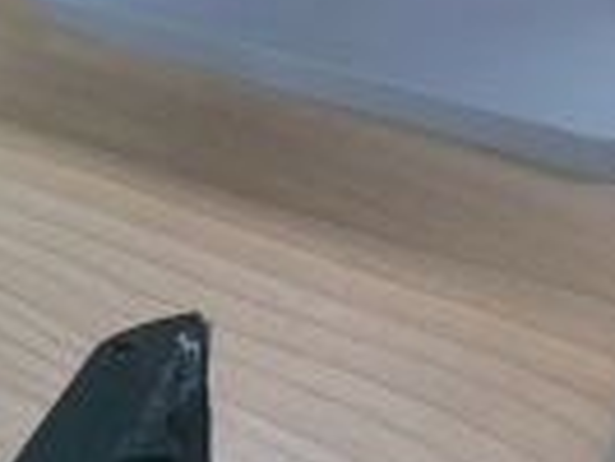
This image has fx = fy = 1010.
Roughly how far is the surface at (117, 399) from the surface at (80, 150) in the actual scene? 217 millimeters
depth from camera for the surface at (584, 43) 267 millimeters
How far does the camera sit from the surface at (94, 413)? 83 millimeters
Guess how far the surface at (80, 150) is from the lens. 294 millimeters
